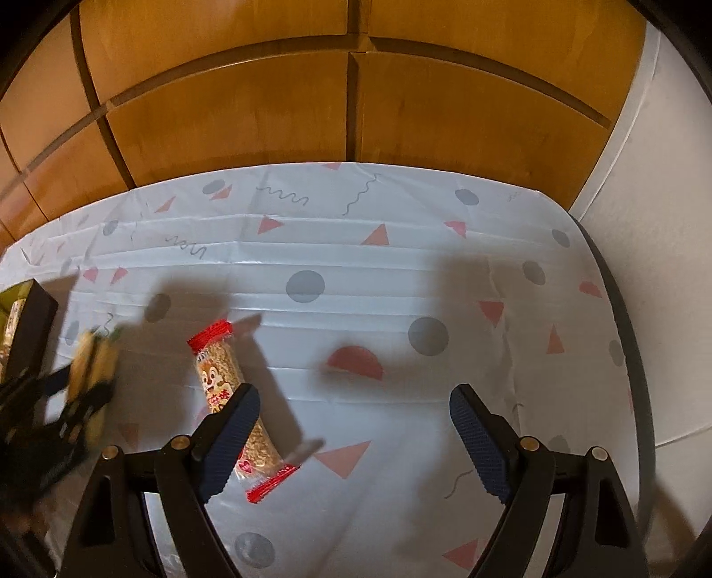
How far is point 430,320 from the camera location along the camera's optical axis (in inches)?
8.05

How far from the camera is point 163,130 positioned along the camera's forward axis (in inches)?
9.95

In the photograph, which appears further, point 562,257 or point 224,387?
point 562,257

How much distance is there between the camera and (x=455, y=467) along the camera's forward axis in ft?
0.49

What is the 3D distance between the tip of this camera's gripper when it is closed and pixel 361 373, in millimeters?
55

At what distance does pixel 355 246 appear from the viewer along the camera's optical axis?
0.783 feet

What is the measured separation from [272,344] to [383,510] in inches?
5.41

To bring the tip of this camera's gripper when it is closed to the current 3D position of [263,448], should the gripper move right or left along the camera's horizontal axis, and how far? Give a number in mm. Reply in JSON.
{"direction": "left", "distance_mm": 53}

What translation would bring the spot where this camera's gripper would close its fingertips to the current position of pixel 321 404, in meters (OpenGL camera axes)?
(-0.023, -0.025, -0.043)

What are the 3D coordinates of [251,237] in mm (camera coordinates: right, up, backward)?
(-98, 70, -242)

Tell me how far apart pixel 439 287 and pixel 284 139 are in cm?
27.1

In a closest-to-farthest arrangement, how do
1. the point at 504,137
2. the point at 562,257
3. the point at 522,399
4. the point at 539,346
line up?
the point at 522,399 < the point at 539,346 < the point at 562,257 < the point at 504,137

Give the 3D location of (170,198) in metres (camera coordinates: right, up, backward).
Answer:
(-0.241, 0.146, -0.278)

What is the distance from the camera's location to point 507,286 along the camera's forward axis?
224 millimetres

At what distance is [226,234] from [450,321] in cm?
22.1

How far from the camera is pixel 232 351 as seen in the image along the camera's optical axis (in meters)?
0.17

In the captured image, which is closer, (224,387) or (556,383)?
(224,387)

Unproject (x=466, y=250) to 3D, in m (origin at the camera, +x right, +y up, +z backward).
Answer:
(0.107, 0.058, -0.243)

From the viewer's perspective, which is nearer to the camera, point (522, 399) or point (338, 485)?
point (338, 485)

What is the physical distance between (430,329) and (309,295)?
9.6cm

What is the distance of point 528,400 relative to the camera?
0.567 ft

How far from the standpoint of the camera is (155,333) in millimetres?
190

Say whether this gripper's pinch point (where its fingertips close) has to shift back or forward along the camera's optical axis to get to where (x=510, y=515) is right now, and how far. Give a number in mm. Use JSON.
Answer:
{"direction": "back", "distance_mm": 88}

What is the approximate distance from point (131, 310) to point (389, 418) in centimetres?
24.9

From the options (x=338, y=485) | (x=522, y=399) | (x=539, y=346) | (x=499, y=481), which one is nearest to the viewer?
(x=499, y=481)

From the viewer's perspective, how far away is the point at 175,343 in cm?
18.7

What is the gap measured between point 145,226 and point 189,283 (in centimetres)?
13.9
